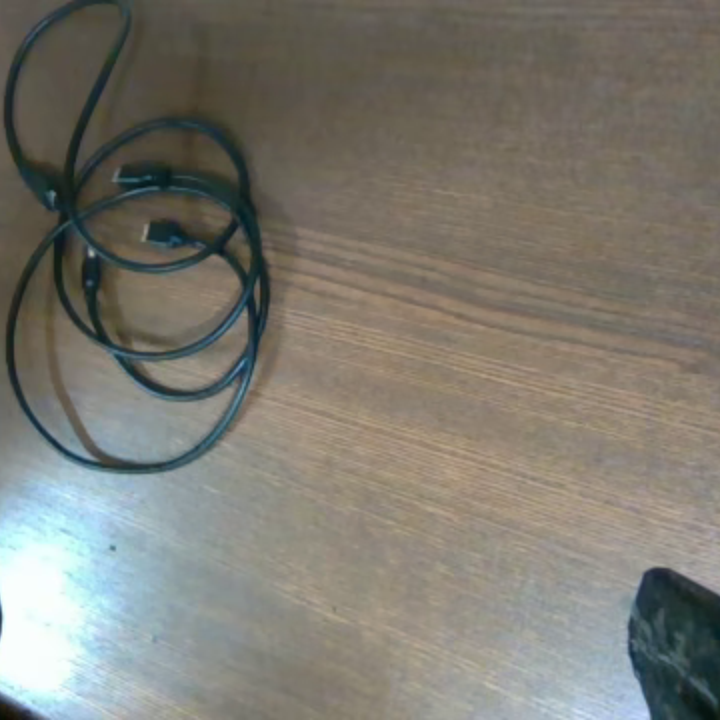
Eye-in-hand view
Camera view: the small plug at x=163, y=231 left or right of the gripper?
left
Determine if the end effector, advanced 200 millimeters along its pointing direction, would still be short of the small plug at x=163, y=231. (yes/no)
yes
